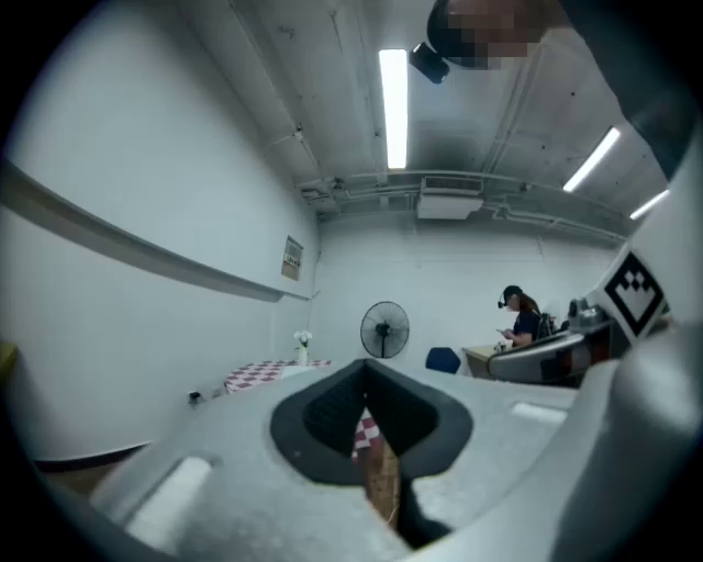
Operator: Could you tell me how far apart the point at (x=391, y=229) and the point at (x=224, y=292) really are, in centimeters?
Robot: 249.6 centimeters
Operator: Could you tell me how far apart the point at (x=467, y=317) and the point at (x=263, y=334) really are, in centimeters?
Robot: 279.5 centimeters
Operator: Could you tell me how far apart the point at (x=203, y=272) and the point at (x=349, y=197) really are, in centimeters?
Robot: 213.3 centimeters
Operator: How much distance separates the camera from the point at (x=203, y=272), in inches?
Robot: 42.7 inches
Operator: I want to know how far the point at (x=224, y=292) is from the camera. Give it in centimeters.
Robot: 129.1 centimeters
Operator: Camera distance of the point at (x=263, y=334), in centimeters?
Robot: 176.1 centimeters
